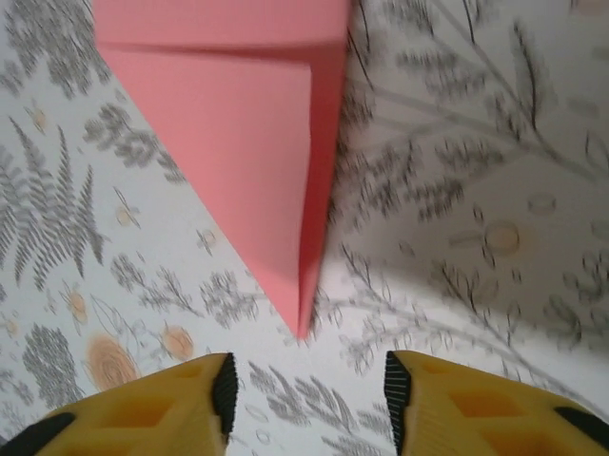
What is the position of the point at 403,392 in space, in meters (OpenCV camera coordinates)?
(0.021, 0.036, 0.081)

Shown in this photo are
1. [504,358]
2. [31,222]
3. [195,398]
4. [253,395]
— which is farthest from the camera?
[31,222]

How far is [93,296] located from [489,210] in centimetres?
19.5

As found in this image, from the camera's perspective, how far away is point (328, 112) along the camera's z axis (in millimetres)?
119

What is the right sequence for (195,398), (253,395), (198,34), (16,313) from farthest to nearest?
(16,313)
(253,395)
(198,34)
(195,398)

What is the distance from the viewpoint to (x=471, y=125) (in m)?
0.11

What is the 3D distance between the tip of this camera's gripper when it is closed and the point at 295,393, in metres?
0.07

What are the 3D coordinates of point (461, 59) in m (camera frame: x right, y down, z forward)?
(0.044, -0.048, 0.104)

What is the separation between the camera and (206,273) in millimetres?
159

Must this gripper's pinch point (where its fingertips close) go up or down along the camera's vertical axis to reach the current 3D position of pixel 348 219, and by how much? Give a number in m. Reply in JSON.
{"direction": "up", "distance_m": 0.038}

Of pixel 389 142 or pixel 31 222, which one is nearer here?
pixel 389 142

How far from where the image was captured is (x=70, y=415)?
6.4cm

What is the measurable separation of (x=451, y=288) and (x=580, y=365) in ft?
0.13

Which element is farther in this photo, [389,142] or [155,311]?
[155,311]

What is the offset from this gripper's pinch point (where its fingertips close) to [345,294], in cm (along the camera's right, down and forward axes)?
(1.3, -1.2, 3.9)

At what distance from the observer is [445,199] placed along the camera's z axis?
4.43 inches

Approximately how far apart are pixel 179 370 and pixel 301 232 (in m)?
0.06

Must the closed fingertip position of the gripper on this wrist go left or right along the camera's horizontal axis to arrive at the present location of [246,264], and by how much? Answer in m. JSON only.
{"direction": "left", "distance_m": 0.024}

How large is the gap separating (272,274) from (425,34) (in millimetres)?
93

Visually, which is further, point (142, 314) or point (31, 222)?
point (31, 222)

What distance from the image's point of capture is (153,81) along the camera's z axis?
145 mm

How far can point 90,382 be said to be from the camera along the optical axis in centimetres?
21.3

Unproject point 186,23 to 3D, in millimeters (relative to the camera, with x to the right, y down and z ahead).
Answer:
(-45, -76, 137)

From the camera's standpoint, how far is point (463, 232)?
0.368 ft

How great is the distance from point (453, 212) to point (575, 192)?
0.03m

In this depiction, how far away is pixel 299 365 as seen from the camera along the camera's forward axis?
14.7 centimetres

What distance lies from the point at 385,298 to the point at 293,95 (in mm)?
74
